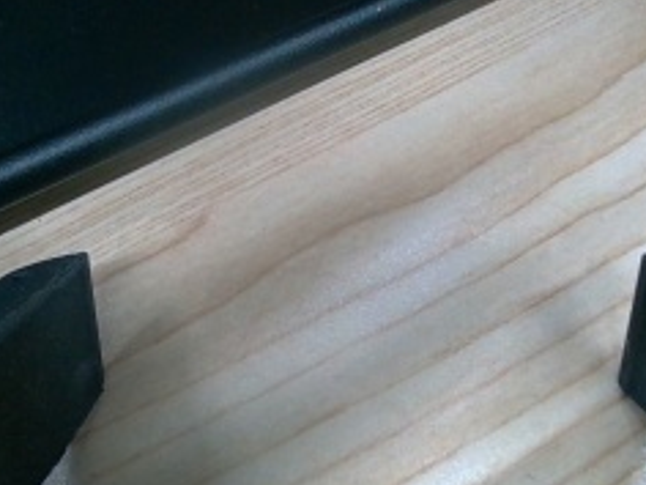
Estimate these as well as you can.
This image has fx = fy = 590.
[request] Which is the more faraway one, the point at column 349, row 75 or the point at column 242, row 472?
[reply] The point at column 349, row 75
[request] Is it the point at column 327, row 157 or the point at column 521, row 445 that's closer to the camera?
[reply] The point at column 521, row 445
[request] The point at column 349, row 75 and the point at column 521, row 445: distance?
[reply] Approximately 8.3 cm
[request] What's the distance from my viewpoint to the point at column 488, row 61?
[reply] Approximately 13.7 cm
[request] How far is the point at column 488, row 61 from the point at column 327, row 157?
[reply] Approximately 4.6 cm
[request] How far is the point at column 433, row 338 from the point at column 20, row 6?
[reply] Approximately 11.8 cm
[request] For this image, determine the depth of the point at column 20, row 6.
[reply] Approximately 13.4 cm
